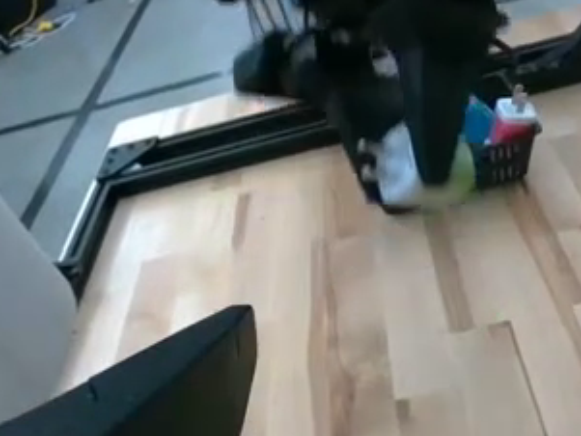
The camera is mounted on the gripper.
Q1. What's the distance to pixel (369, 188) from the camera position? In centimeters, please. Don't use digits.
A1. twenty-nine centimetres

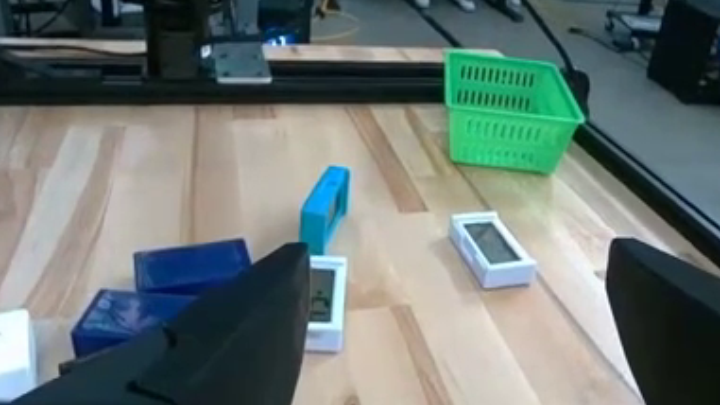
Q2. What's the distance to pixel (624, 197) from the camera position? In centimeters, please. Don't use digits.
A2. forty-nine centimetres

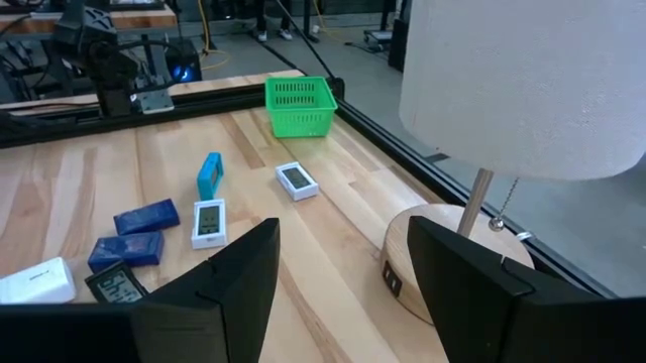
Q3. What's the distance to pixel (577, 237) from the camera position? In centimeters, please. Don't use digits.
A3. one hundred sixty-one centimetres

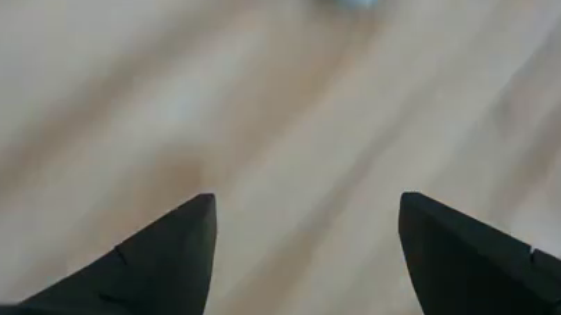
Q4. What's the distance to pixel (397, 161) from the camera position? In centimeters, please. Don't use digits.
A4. twenty-eight centimetres

